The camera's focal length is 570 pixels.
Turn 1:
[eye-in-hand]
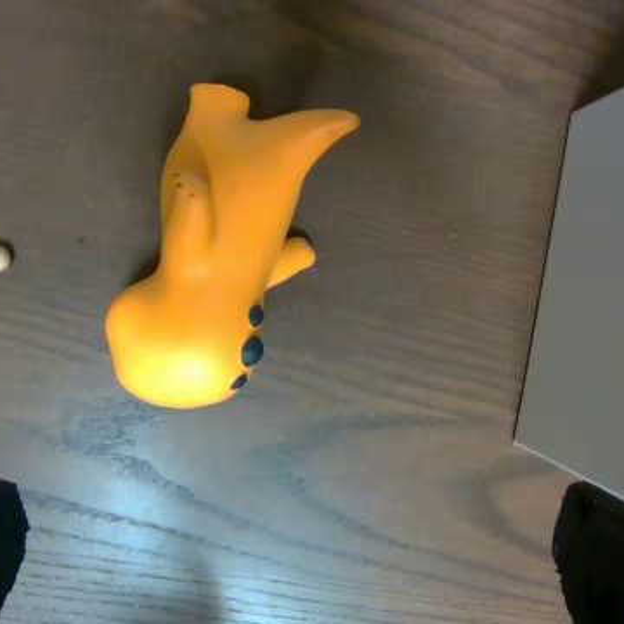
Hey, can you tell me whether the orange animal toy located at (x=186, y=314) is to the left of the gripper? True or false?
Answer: True.
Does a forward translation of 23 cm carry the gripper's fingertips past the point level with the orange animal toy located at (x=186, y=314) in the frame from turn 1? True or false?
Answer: True.
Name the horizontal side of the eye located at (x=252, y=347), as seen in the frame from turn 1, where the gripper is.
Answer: Right.
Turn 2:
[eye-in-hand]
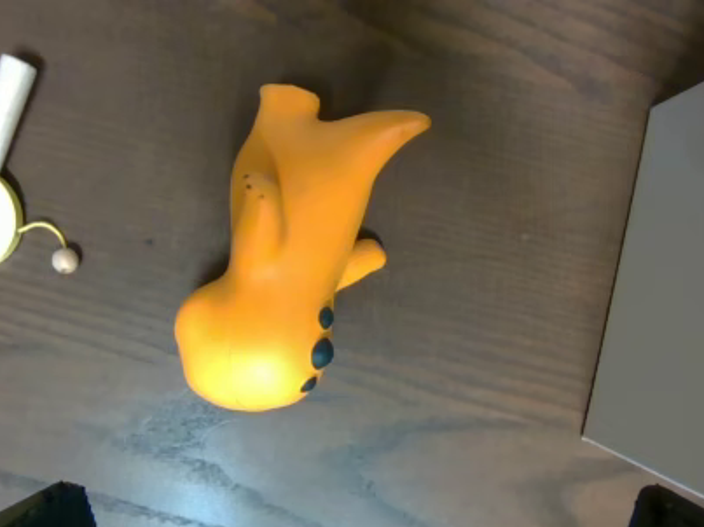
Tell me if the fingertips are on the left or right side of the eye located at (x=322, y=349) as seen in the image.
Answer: Right.
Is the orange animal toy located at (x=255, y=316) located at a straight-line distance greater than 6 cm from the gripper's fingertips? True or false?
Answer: True.
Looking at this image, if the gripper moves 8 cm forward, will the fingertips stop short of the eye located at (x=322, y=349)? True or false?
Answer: True.
